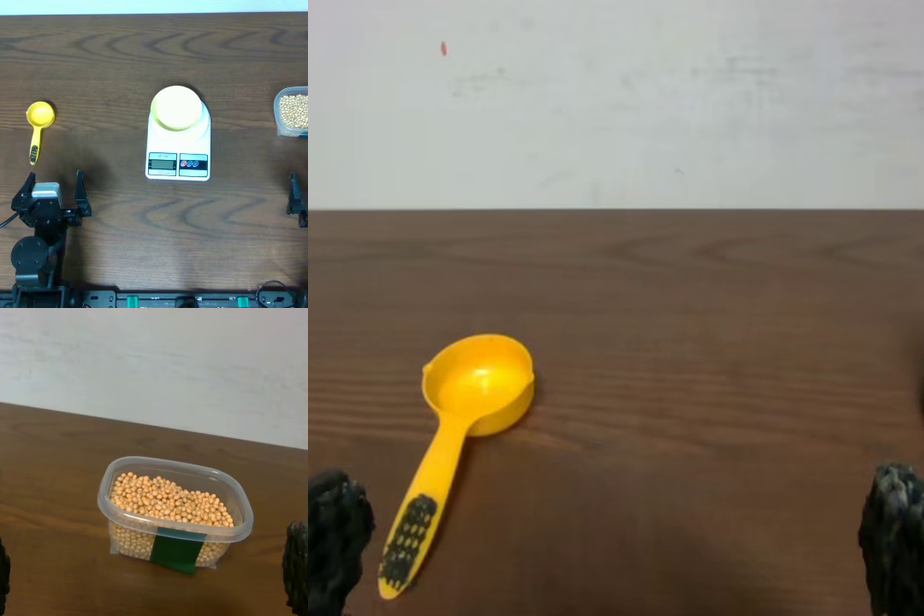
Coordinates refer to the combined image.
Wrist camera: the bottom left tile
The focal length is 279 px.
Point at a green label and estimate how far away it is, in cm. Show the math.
Location: (177, 550)
Edges: (154, 541), (197, 554)
Apparent span = √((197 - 154)² + (554 - 541)²) = 45 px
True span ≈ 4.6 cm
Distance = focal length × true span / apparent span = 279 × 4.6 / 45 = 28.5 cm
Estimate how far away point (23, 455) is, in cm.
44.9
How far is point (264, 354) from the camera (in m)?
0.546
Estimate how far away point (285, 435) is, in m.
0.630
